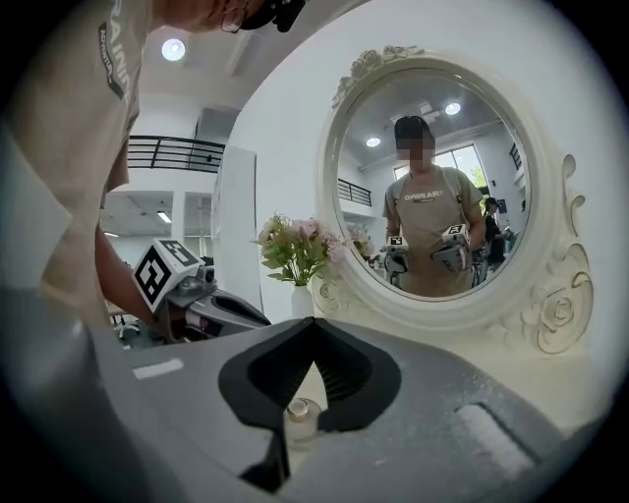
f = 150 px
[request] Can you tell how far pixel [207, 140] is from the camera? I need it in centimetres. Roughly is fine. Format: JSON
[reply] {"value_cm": 252}
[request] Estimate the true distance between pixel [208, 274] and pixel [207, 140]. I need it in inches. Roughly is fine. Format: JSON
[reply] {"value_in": 161}
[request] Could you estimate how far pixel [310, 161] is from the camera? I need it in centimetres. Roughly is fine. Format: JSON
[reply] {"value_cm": 50}
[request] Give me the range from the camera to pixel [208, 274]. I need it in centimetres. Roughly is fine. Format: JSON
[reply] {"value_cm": 19}
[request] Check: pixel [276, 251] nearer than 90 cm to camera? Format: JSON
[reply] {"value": true}
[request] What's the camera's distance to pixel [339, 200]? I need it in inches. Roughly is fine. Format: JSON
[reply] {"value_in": 17}
